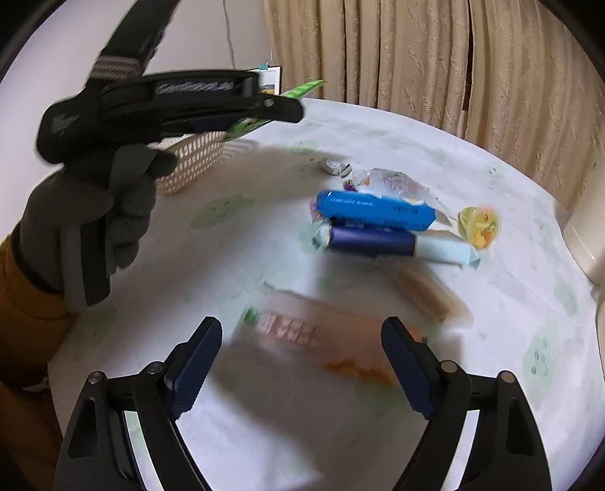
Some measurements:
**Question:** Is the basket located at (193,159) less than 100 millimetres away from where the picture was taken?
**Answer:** no

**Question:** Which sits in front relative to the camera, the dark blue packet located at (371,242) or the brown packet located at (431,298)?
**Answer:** It's the brown packet.

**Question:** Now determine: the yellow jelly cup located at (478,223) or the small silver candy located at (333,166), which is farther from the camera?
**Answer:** The more distant is the small silver candy.

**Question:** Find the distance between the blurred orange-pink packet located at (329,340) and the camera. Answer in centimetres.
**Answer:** It's about 14.0 centimetres away.

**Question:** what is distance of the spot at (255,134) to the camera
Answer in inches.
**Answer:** Close to 16.3 inches.

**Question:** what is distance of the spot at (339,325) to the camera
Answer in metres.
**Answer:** 0.146 metres.

